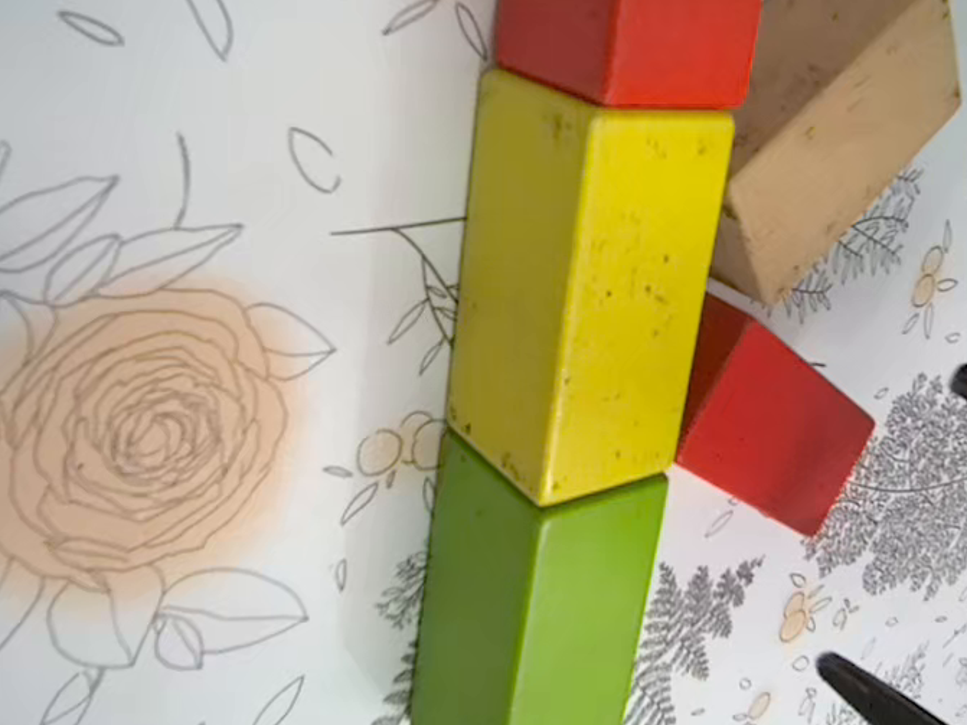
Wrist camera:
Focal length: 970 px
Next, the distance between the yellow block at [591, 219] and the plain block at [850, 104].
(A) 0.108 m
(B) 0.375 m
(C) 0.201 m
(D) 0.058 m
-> (D) 0.058 m
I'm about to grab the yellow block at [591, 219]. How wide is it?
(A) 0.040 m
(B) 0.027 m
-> (A) 0.040 m
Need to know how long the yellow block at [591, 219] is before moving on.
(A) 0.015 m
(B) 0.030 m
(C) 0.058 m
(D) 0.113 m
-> (C) 0.058 m
